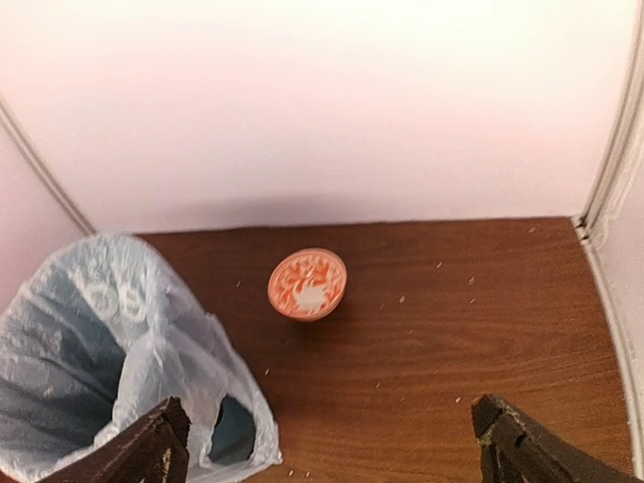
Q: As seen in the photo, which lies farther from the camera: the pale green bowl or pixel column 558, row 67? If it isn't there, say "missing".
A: missing
